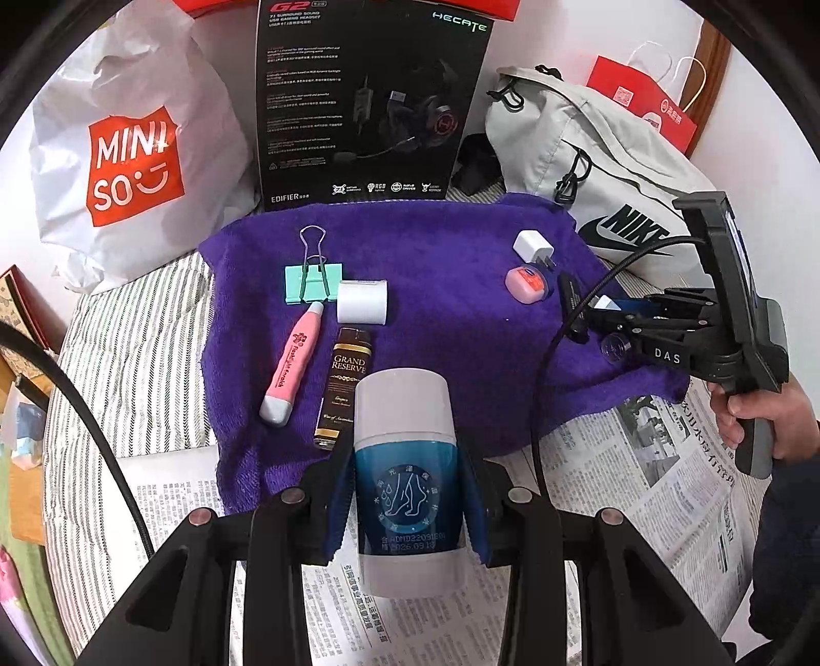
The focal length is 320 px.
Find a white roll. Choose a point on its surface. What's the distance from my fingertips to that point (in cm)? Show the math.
Where the fingertips would meet: pixel (404, 438), depth ≈ 13.1 cm
White roll: pixel (361, 303), depth ≈ 19.3 cm
Forward = object depth - fingertip depth = 19.3 - 13.1 = 6.2 cm
Right of the fingertips ≈ -2.7 cm
Down from the fingertips ≈ -6.8 cm
Distance = √(forward² + right² + down²) = √(6.2² + (-2.7)² + (-6.8)²) = 9.6 cm
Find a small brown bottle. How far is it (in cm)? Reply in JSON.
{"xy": [343, 389], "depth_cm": 17.4}
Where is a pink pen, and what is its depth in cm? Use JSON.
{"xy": [289, 369], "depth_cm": 17.3}
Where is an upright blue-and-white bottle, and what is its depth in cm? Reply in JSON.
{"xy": [404, 436], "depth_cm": 9.3}
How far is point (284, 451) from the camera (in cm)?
15.3
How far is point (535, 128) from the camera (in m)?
0.252
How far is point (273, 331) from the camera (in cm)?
19.9
